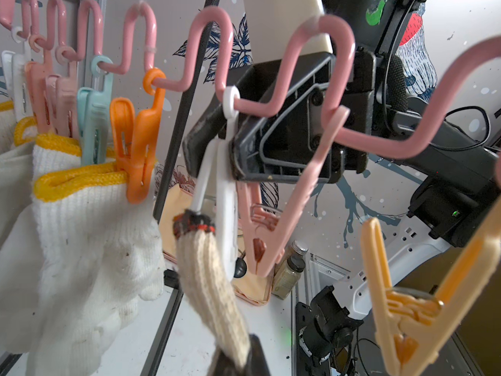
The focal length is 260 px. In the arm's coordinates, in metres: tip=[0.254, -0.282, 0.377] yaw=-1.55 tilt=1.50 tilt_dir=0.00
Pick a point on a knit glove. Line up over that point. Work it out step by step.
Knit glove: at (213, 291)
Where the gripper would land: below the image
Gap right in the image ≈ -0.017 m
Gap up in the image ≈ -0.001 m
Image right, in the arm's axes = (cos(yaw), sin(yaw)) = (cos(-1.55), sin(-1.55)) = (0.021, -1.000)
Image up, in the arm's axes = (-sin(yaw), cos(yaw)) = (1.000, 0.021)
Move = gap right × image right + gap up × image up = -0.017 × (0.021, -1.000) + (-0.001) × (1.000, 0.021) = (-0.001, 0.017) m
Goal = tip + move = (0.254, -0.282) + (-0.001, 0.017) = (0.253, -0.265) m
Length of the move = √((-0.001)² + 0.017²) = 0.017 m
Lined up already (within 0.02 m)? 0.017 < 0.02, so yes
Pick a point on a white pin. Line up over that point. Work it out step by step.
White pin: at (225, 217)
Where the gripper would land: below the image
Gap right in the image ≈ -0.015 m
Gap up in the image ≈ 0.032 m
Image right, in the arm's axes = (cos(yaw), sin(yaw)) = (cos(-1.55), sin(-1.55)) = (0.021, -1.000)
Image up, in the arm's axes = (-sin(yaw), cos(yaw)) = (1.000, 0.021)
Move = gap right × image right + gap up × image up = -0.015 × (0.021, -1.000) + 0.032 × (1.000, 0.021) = (0.032, 0.016) m
Goal = tip + move = (0.254, -0.282) + (0.032, 0.016) = (0.286, -0.266) m
Length of the move = √(0.032² + 0.016²) = 0.036 m
Lined up already (within 0.02 m)? 0.036 ≥ 0.02, so no
